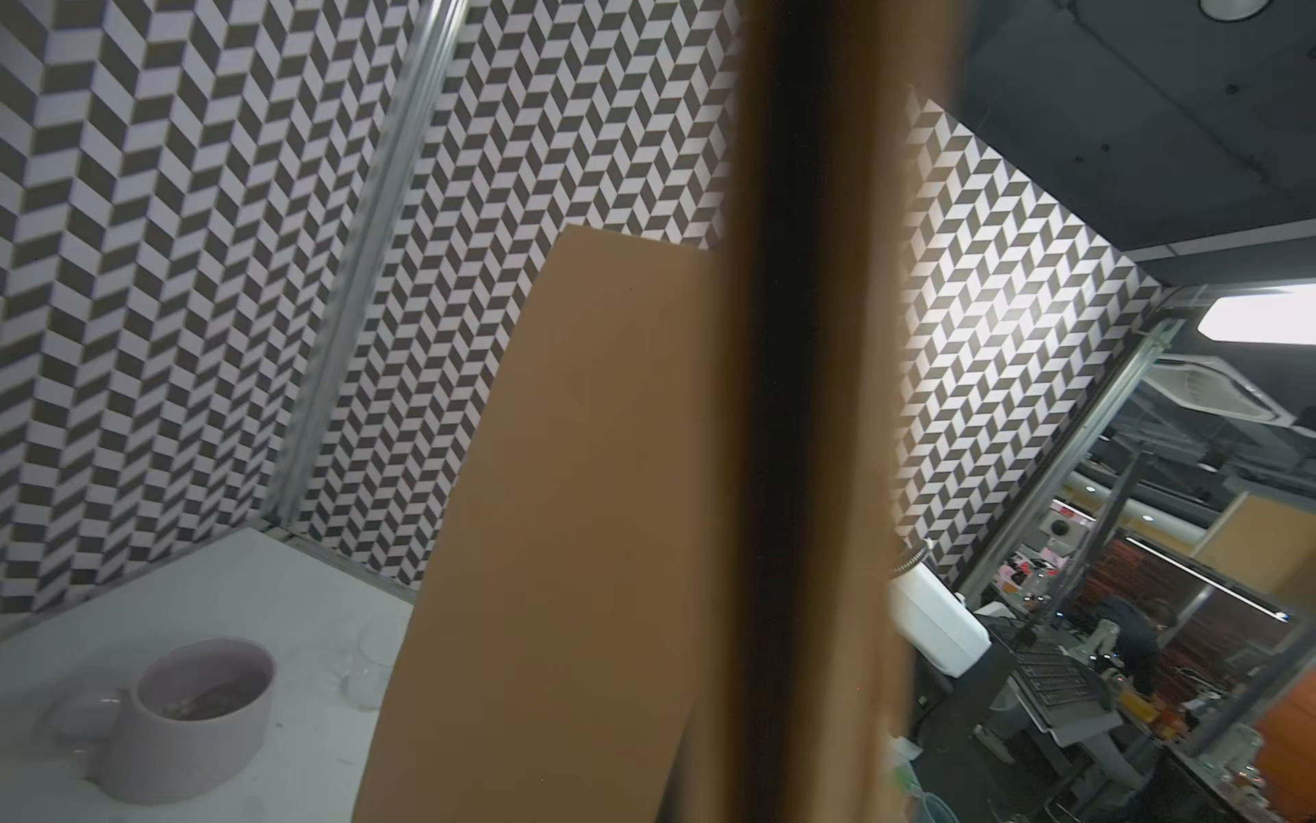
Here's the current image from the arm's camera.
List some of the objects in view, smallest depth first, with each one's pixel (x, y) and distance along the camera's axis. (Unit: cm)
white cylindrical container: [199, 714], 43.0 cm
clear glass cup: [377, 649], 51.9 cm

